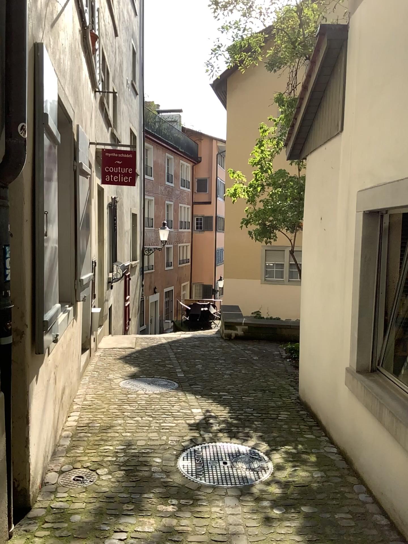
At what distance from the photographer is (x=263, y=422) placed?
13.8 ft

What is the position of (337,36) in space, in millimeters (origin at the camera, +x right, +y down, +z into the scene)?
(1099, -1936, 3746)

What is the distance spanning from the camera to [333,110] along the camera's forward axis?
381cm

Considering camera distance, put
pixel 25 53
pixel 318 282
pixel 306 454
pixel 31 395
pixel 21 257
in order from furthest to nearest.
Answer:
pixel 318 282, pixel 306 454, pixel 31 395, pixel 21 257, pixel 25 53

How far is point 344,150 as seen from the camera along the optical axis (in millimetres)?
3549

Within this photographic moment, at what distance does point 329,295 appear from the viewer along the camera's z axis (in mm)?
3930

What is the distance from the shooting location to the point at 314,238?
4.57 metres

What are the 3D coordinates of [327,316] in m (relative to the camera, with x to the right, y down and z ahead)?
(1.07, 0.41, 3.98)

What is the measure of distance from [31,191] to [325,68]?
9.60 feet

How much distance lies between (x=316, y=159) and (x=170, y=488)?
10.7 feet

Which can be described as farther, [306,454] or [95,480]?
[306,454]

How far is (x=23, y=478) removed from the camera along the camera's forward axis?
252 cm

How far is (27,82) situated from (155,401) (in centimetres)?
335

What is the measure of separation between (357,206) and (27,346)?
234cm

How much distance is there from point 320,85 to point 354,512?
354 centimetres

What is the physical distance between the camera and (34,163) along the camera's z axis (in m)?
2.50

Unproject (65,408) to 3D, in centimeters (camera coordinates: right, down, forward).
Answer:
(-128, 127, 418)

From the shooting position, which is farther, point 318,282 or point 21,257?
point 318,282

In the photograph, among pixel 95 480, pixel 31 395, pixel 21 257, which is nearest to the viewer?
pixel 21 257

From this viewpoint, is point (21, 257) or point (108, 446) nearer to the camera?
point (21, 257)

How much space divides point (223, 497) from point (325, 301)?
6.30ft

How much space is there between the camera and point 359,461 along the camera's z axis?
10.2 ft

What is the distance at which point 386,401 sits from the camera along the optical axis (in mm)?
2682
